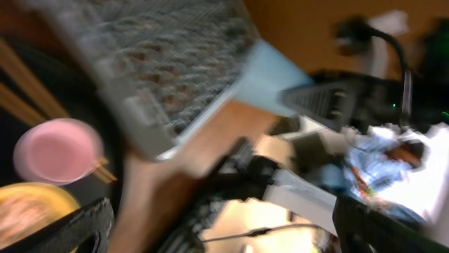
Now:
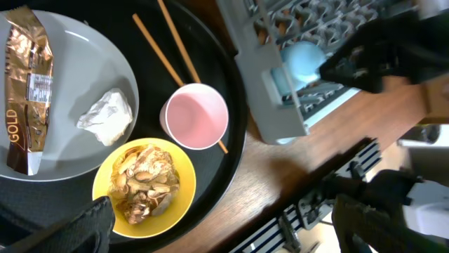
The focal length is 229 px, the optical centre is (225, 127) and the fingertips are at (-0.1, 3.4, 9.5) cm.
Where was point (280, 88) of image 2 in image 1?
[145, 112]
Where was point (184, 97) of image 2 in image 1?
[46, 136]
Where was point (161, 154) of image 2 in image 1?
[34, 200]
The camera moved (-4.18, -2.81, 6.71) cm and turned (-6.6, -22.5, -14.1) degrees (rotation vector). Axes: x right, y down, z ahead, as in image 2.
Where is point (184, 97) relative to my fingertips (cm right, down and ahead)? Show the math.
In image 1: (46, 136)
Lens distortion: small, but there's too little parallax to triangulate reliably
Estimated depth ≈ 29.8 cm
Right of the camera = (x - centre x) * depth / focal length = (184 - 225) * 29.8 / 229 = -5.3 cm
Down from the camera = (y - centre y) * depth / focal length = (97 - 127) * 29.8 / 229 = -3.9 cm
Offset = (right, down, depth) - fingertips = (-5.3, -3.9, 29.8) - (-0.1, 3.4, 9.5) = (-5.2, -7.3, 20.3) cm
If I closed now, would that point be between the fingertips? no
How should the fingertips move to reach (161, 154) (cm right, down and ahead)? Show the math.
In image 1: (34, 200)
Lens distortion: small
Corrected for the turn = (34, 200) rotated by (6.6, 22.5, 14.1) degrees = (149, 132)
Shift in y = 132 - 154 = -22 px
Pixels from centre = 132 - 127 = 5 px
Depth = (focal length * move down - pixels from centre * move ahead) / shift = (229 * (-2.81) - 5 * 6.71) / (-22) = (-643.49 - 33.55) / (-22) = -677.04 / (-22) = 30.8 cm
Right of the camera = (x - centre x) * depth / focal length = (161 - 225) * 30.8 / 229 = -8.6 cm
Down from the camera = (y - centre y) * depth / focal length = (154 - 127) * 30.8 / 229 = 3.6 cm
Offset = (right, down, depth) - fingertips = (-8.6, 3.6, 30.8) - (-0.1, 3.4, 9.5) = (-8.5, 0.2, 21.3) cm
If I closed now, would that point be between the fingertips? no
